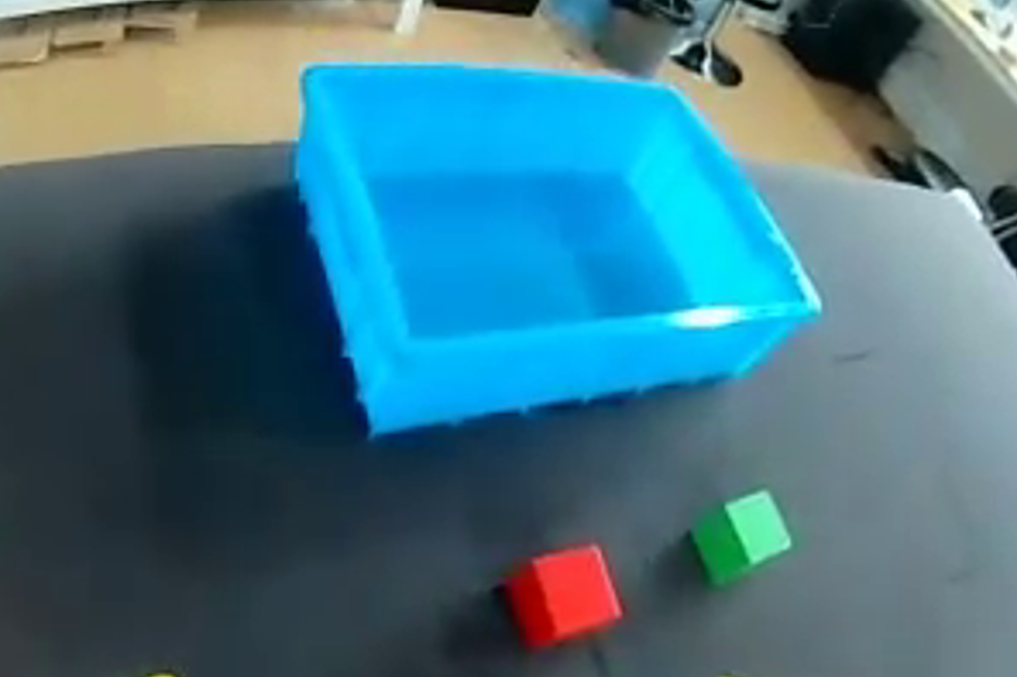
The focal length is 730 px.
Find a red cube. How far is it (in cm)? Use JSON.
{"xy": [558, 592], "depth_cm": 26.0}
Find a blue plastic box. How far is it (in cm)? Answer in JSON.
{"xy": [534, 238], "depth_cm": 38.2}
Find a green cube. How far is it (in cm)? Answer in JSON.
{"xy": [747, 530], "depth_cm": 29.6}
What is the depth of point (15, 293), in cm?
29.0
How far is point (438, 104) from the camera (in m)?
0.34
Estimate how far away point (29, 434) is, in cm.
26.3
